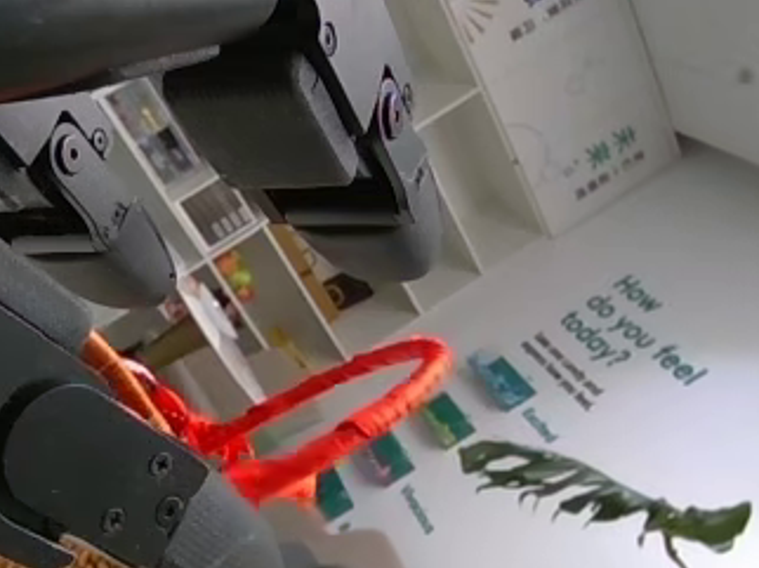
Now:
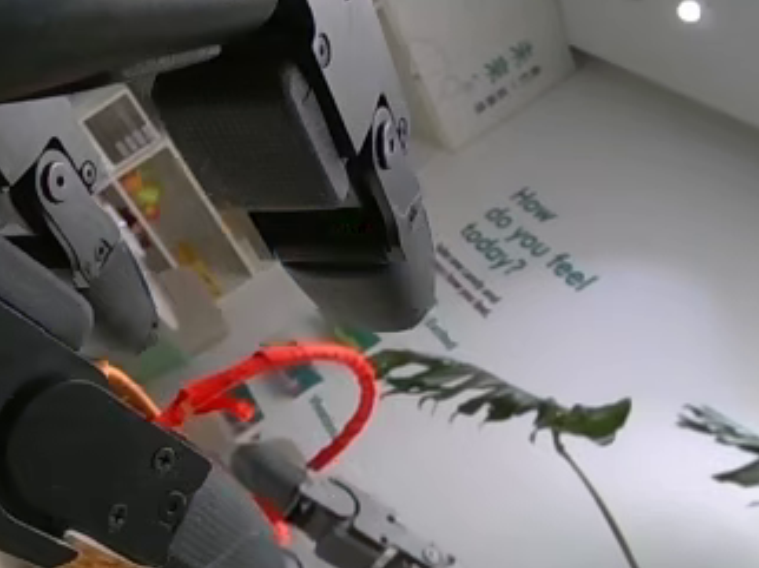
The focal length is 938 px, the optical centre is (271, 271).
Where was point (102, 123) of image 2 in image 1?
[198, 204]
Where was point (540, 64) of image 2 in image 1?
[644, 150]
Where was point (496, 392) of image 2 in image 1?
[602, 490]
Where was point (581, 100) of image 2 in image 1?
[687, 186]
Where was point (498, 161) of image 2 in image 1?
[600, 248]
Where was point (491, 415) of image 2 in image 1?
[597, 515]
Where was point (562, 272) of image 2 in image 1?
[669, 364]
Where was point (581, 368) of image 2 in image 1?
[691, 467]
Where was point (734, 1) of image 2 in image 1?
out of view
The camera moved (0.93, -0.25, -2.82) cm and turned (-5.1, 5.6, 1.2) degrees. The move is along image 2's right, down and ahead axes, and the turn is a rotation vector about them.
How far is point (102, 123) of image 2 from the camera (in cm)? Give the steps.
Match in image 1: (198, 204)
Lens distortion: small
Without the rotation = (198, 204) rotated by (5.1, -5.6, -1.2) degrees = (101, 120)
Parallax in y = 120 - 123 = -3 px, too small to triangulate
Estimated depth ~ 375.7 cm
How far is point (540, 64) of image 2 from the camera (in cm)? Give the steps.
Match in image 1: (644, 150)
Lens distortion: small
Without the rotation = (644, 150) rotated by (5.1, -5.6, -1.2) degrees = (543, 63)
Parallax in x = 543 - 540 = 3 px, too small to triangulate
Estimated depth ~ 423.9 cm
